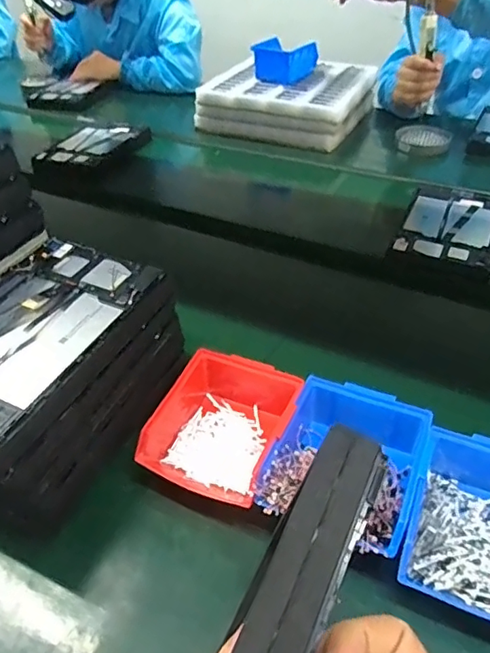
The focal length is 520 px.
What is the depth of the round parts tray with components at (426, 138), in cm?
111.7
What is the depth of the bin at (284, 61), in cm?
119.3
